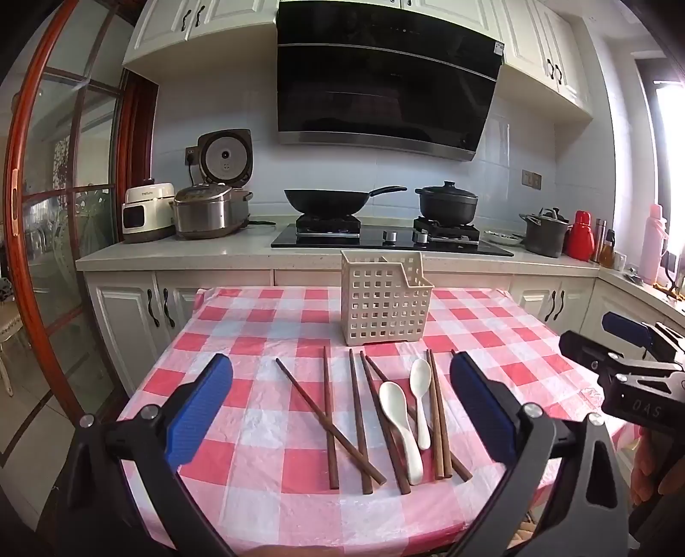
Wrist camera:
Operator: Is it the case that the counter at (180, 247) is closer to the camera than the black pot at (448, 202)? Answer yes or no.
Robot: yes
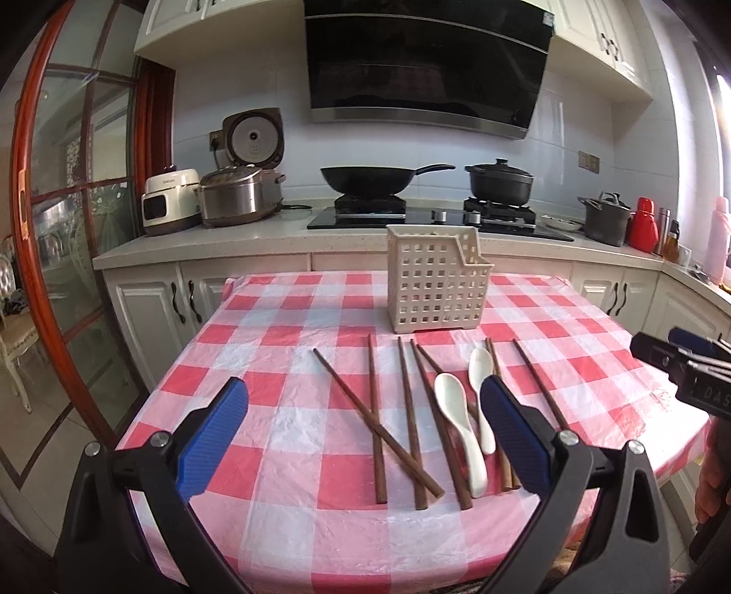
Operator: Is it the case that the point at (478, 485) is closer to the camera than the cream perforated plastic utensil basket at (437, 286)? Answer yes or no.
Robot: yes
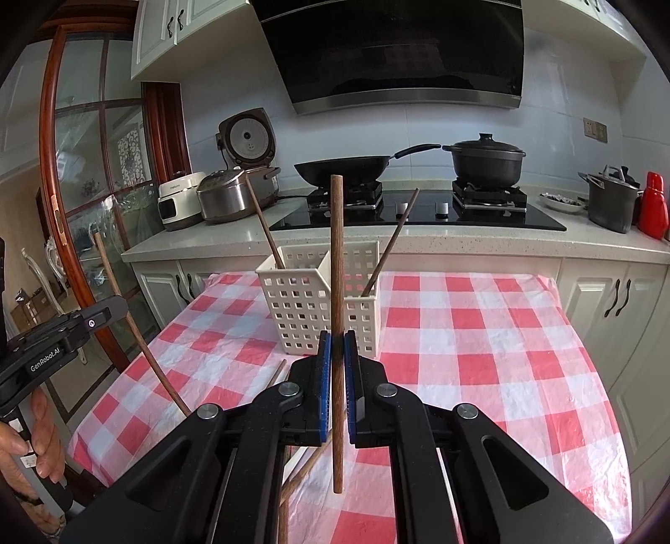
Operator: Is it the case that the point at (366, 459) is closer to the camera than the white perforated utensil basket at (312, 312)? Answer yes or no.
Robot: yes
